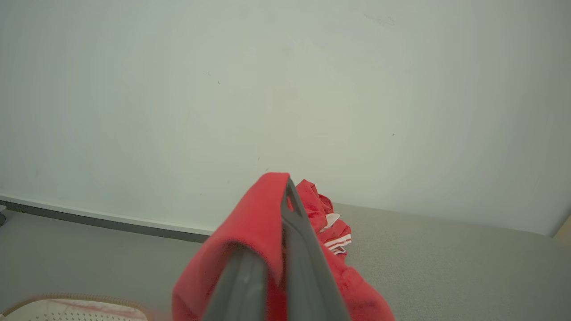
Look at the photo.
How far does the point at (121,11) lie from the point of view of this shot in metres? Just the number.
0.557
what depth is the point at (506,168) at
Give it in metres. Just the number.
0.726
Estimate the distance that separates the point at (78,84) and the point at (491,82). Give it in metres. Just the number.
1.247
How far is the point at (134,50) from me, looking through this camera in metres? Just the number.
0.592
What's the straight distance from the point at (134,50) over to the point at (196,177) in metres? Just the number.
0.409
